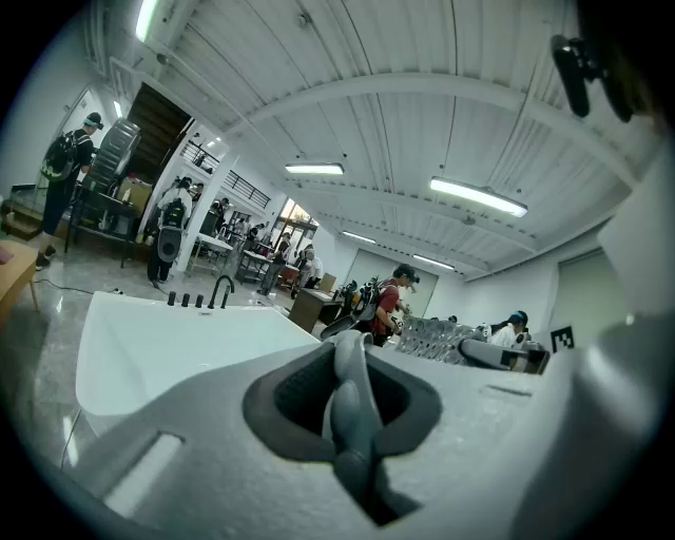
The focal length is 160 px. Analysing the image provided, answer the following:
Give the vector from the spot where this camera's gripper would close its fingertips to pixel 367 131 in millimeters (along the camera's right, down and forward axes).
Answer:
(324, -1545, 1323)

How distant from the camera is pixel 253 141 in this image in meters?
2.11

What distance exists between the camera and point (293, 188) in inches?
123.58

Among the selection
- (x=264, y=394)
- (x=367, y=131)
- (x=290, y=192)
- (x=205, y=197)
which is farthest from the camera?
(x=290, y=192)

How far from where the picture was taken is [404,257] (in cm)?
374.0

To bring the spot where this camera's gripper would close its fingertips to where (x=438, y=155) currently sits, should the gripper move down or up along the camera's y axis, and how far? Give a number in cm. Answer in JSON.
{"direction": "up", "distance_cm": 123.8}

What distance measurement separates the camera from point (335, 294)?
2330mm

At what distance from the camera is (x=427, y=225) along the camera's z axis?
2.73 meters

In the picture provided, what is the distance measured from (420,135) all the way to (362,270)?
301.1cm

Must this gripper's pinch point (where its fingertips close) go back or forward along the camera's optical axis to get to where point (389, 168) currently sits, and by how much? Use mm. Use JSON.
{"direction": "forward", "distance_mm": 1753}

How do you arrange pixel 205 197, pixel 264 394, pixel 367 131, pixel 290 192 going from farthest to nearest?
pixel 290 192, pixel 205 197, pixel 367 131, pixel 264 394

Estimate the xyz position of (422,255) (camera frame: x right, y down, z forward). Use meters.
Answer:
(2.054, -0.259, 3.592)

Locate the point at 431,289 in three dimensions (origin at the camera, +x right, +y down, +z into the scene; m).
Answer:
(2.300, 0.564, 3.539)

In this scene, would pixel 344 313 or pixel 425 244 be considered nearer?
pixel 344 313

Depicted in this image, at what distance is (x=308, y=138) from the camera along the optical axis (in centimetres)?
182.5

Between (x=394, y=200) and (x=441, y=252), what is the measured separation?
73.35 inches

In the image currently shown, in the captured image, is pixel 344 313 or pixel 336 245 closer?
pixel 344 313

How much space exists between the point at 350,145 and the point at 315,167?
0.56m

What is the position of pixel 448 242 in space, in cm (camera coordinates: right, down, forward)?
(230.6, -50.6, 290.2)

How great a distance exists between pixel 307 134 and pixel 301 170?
0.56 metres

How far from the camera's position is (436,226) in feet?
8.62

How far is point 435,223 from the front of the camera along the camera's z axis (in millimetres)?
2559

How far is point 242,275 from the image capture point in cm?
310.5

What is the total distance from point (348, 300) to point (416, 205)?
1790 millimetres

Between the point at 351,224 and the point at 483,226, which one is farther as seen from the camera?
the point at 351,224

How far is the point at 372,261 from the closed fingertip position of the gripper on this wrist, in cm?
386.0

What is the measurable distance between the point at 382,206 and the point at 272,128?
7.274ft
